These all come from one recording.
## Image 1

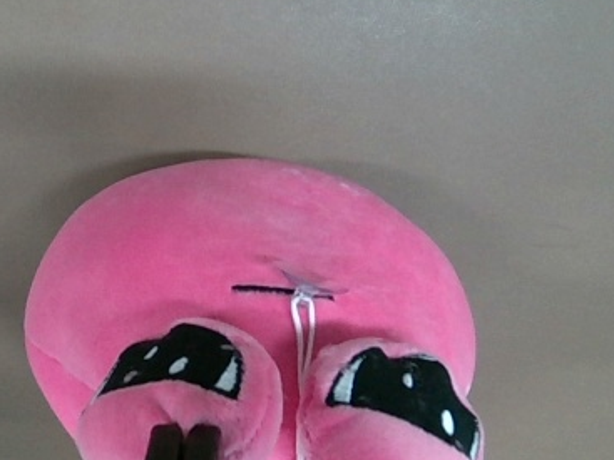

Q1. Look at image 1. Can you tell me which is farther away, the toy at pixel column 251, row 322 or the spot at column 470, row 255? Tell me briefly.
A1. The spot at column 470, row 255 is the farther one.

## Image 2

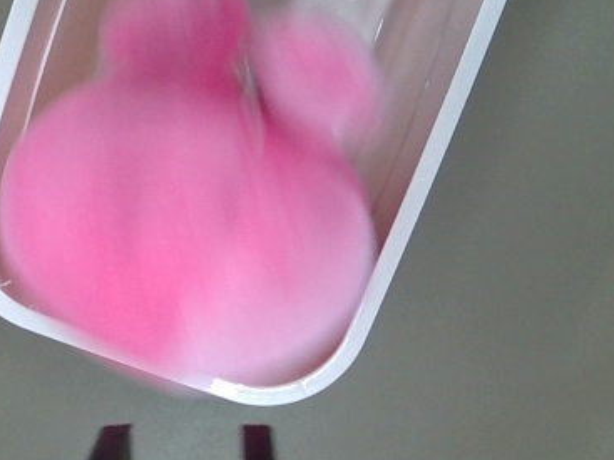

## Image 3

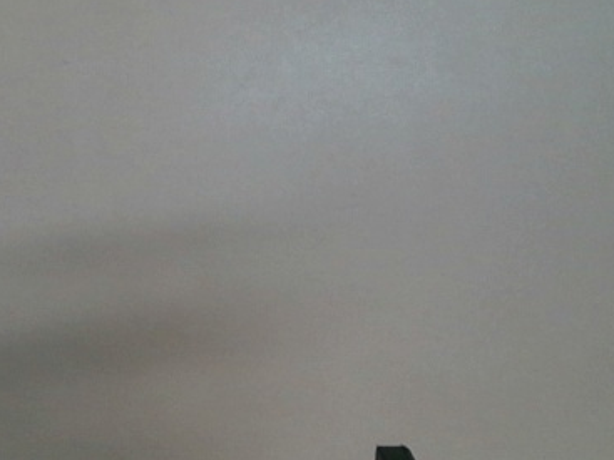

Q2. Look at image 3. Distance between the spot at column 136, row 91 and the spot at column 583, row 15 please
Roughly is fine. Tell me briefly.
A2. Just about 40 centimetres.

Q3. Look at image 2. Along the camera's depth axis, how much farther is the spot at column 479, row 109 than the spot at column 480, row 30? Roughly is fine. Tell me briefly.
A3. The spot at column 479, row 109 is farther by 15 centimetres.

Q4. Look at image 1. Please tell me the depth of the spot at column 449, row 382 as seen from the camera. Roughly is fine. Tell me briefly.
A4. Around 20 centimetres.

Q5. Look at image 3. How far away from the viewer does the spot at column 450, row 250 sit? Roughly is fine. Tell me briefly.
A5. 61 centimetres, roughly.

